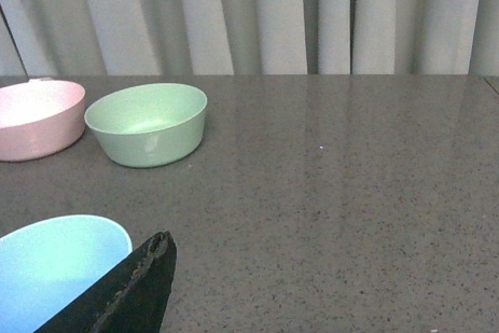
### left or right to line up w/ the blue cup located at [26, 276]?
Left!

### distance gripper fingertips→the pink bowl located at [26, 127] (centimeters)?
It's 40.5 cm.

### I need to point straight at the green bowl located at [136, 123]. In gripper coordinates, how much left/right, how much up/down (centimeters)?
It's 19.3 cm left and 15.0 cm down.

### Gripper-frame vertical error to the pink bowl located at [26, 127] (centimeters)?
Move 11.8 cm down.

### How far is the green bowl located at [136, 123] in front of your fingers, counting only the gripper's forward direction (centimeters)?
34.9 cm ahead.

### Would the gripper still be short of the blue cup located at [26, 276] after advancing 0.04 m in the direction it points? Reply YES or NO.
YES

